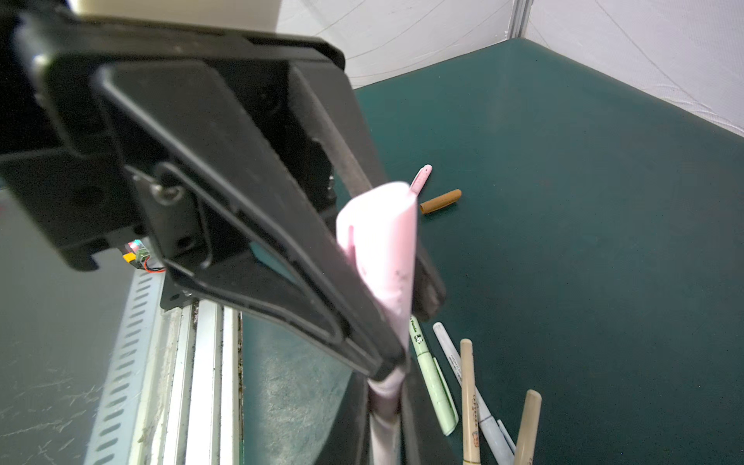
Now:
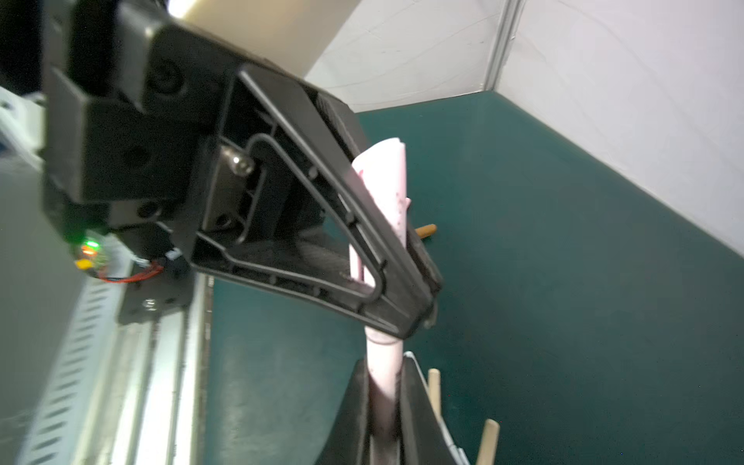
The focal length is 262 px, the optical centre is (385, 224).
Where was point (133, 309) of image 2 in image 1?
[174, 296]
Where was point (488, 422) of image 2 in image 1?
[530, 393]
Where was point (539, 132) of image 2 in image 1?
[578, 75]
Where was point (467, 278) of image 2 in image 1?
[499, 242]
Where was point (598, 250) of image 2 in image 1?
[656, 200]
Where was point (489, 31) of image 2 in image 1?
out of view
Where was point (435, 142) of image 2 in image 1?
[456, 102]
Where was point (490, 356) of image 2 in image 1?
[529, 323]
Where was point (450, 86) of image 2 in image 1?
[470, 39]
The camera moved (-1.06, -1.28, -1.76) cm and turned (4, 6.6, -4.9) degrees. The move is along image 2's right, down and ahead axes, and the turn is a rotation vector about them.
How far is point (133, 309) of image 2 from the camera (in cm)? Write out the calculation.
Same point in image 1: (174, 296)
Lens distortion: small
Corrected for the turn = (174, 296) rotated by (-4, -6.6, 4.9) degrees = (106, 303)
Parallax in x = 106 − 133 = -27 px
Pixels from centre = 106 − 385 = -279 px
Depth = (focal length × move right − pixels from centre × move ahead) / parallax = (262 × (-1.06) − (-279) × (-1.76)) / (-27) = (-277.72 − 491.04) / (-27) = -768.76 / (-27) = 28.5 cm
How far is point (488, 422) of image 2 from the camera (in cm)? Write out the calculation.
Same point in image 1: (530, 393)
Lens distortion: small, but non-square pixels can throw off triangulation
Depth by eye ≈ 22.0 cm
